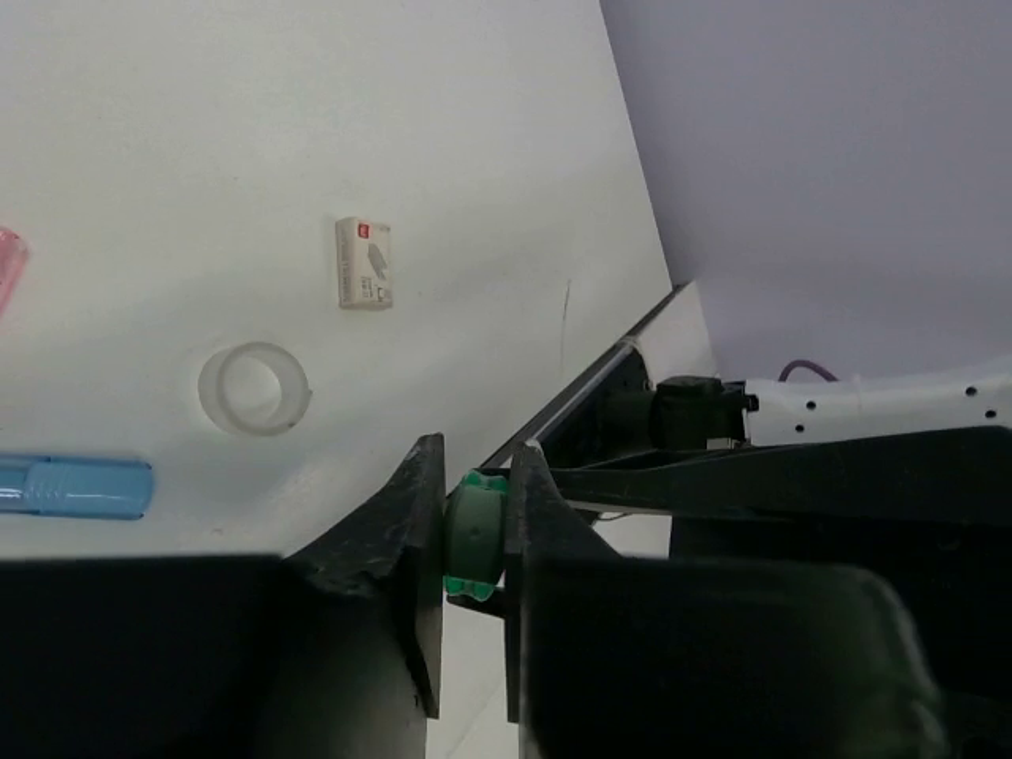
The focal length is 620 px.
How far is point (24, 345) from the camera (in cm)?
25.5
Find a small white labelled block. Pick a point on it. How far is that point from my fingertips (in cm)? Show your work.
Where the fingertips would meet: pixel (480, 454), depth ≈ 14.9 cm
Small white labelled block: pixel (364, 261), depth ≈ 37.7 cm
Forward = object depth - fingertip depth = 37.7 - 14.9 = 22.8 cm
Right of the fingertips ≈ -8.0 cm
Down from the fingertips ≈ -9.2 cm
Straight-line distance = √(forward² + right² + down²) = √(22.8² + (-8.0)² + (-9.2)²) = 25.9 cm
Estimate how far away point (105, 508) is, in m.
0.264
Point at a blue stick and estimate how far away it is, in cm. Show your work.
Pixel: (71, 486)
Edges: (75, 517), (78, 456)
Apparent span = √((78 - 75)² + (517 - 456)²) = 61 px
Actual span ≈ 2.6 cm
Distance = focal length · actual span / apparent span = 620 · 2.6 / 61 = 26.4 cm
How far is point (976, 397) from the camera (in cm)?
42.1
